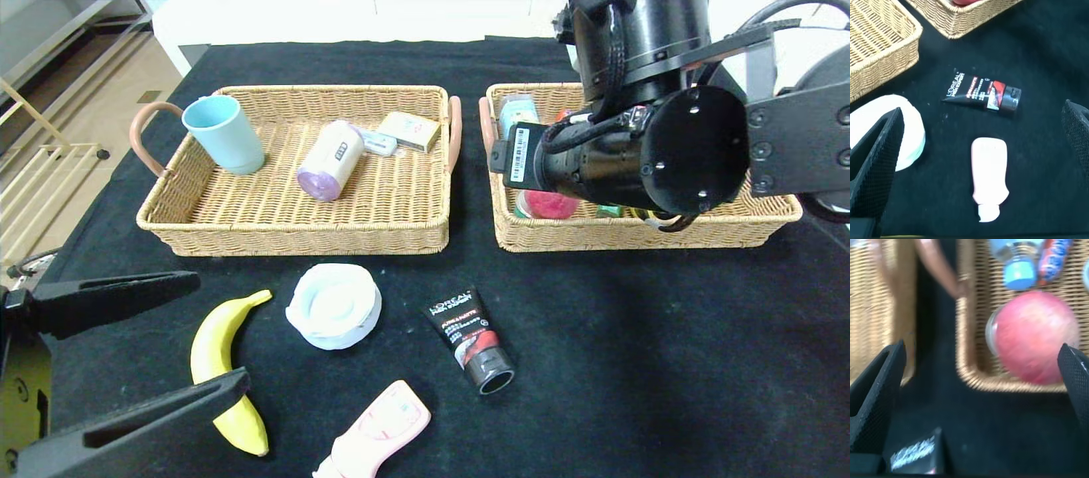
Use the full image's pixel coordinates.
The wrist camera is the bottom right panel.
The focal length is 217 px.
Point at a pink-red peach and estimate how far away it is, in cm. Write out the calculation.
Location: (1033, 335)
Edges: (1013, 376), (1052, 294)
Span in the image = √((1052 - 1013)² + (376 - 294)²) = 91 px
Physical span ≈ 6.9 cm
Distance = focal length · physical span / span in the image = 217 · 6.9 / 91 = 16.5 cm
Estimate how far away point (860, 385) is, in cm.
9.1
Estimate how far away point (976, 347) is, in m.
0.254
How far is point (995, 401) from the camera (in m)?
0.255
